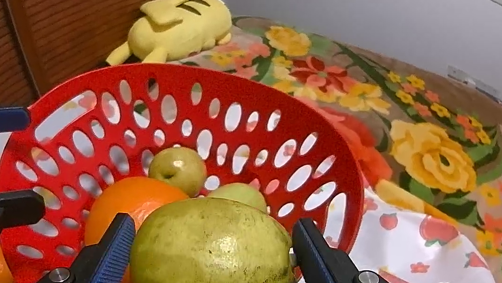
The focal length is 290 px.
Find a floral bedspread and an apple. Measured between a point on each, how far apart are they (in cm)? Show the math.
Floral bedspread: pixel (438, 149), depth ≈ 64.9 cm
Apple: pixel (177, 166), depth ≈ 22.9 cm
Difference in the image plane ≈ 67.9 cm
Depth difference = 64.9 − 22.9 = 42.0 cm
Straight-line distance = √(difference in the image plane² + depth difference²) = √(67.9² + 42.0²) = 79.8 cm
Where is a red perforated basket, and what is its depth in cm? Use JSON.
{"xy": [107, 120], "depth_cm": 25.5}
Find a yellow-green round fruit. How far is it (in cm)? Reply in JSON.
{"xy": [209, 262], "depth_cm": 8.8}
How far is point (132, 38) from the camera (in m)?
0.871
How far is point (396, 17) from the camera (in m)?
1.417
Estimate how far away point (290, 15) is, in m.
1.846
